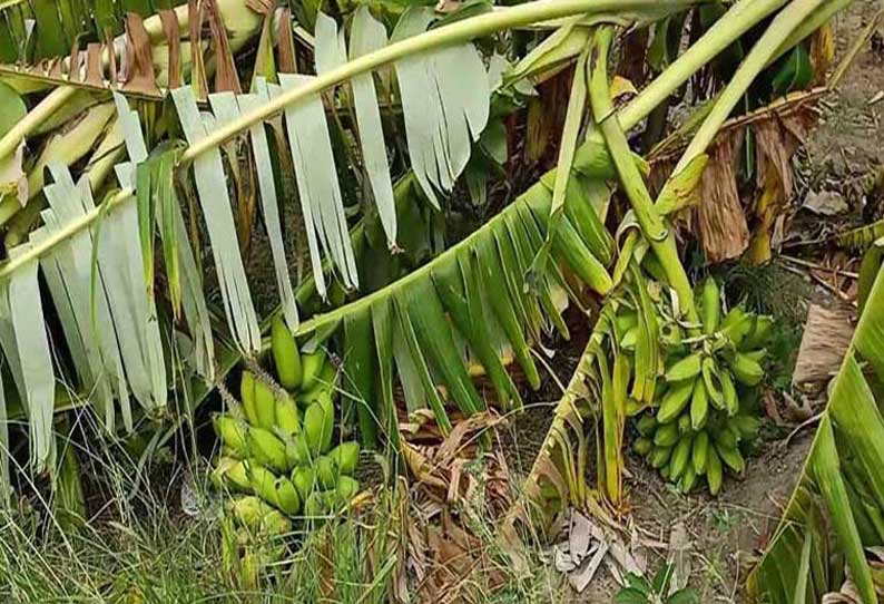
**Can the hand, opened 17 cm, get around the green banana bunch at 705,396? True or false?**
false

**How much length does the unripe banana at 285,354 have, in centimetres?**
18.0

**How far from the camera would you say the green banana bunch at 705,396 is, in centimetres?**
383.3

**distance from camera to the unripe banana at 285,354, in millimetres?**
3877

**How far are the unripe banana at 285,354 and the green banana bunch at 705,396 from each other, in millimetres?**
989

